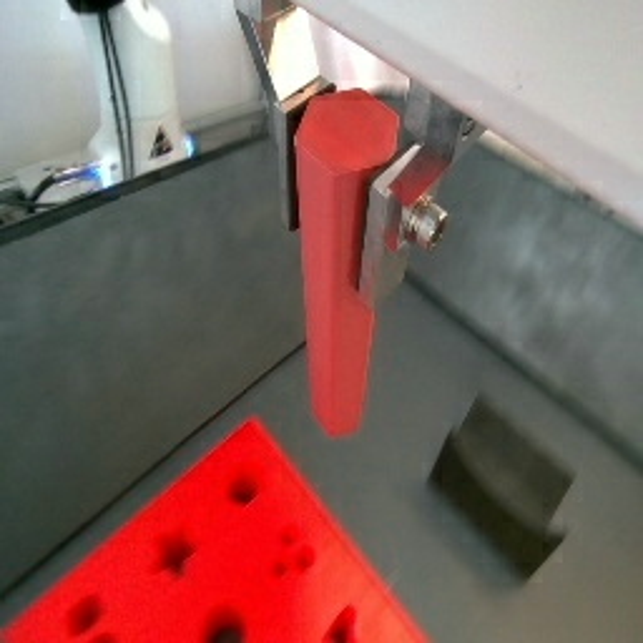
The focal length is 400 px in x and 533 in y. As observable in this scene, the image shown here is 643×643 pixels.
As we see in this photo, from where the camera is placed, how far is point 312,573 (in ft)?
1.085

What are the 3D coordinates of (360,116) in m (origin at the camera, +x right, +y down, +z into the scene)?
(0.015, -0.049, 0.123)

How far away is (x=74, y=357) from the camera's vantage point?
1.232ft

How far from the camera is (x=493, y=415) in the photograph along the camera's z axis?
47.6cm

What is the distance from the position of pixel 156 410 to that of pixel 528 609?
0.407 m

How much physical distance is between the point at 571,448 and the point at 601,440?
0.166ft

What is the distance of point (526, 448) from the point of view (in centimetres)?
45.6

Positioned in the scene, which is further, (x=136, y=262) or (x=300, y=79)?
(x=136, y=262)

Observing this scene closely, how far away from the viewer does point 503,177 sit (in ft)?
2.017

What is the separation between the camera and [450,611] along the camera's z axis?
374 mm

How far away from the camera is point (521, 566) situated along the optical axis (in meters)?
0.394

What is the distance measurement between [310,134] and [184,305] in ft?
1.179

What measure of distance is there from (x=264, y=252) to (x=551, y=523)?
41.4 cm

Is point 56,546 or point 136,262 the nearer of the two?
point 56,546

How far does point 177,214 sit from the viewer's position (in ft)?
1.458

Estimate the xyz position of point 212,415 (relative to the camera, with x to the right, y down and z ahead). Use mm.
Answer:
(-119, 80, 459)

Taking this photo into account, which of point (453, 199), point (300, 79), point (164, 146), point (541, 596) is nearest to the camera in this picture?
point (300, 79)

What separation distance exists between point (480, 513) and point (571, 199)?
1.270ft

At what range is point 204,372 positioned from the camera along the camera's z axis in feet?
1.493

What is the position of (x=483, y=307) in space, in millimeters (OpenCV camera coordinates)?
(260, -19, 600)

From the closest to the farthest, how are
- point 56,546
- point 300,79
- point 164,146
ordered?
point 300,79, point 56,546, point 164,146

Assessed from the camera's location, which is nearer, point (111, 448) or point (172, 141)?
point (111, 448)

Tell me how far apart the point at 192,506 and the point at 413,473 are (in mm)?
247
